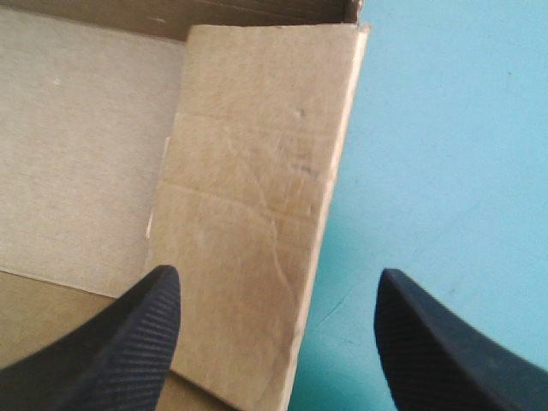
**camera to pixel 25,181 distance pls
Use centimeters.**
29.2 cm.

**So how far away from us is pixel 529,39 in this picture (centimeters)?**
28.0 cm.

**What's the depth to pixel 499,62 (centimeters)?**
28.1 cm.

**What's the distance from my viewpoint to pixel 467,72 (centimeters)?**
28.2 cm.

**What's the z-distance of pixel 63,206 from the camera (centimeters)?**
28.9 cm.

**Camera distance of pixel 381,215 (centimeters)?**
28.2 cm.

